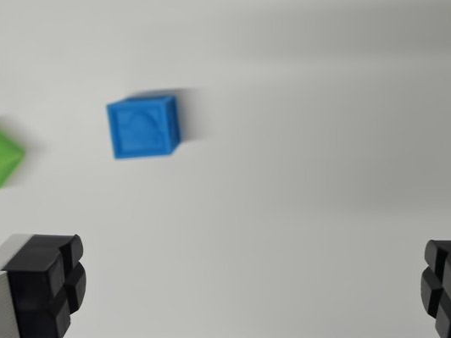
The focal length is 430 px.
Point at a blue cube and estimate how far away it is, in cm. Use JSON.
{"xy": [143, 124], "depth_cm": 40.5}
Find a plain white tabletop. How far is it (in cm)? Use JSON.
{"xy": [341, 101], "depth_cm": 45.2}
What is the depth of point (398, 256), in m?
0.48
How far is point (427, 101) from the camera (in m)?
0.45
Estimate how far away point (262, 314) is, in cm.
49.7
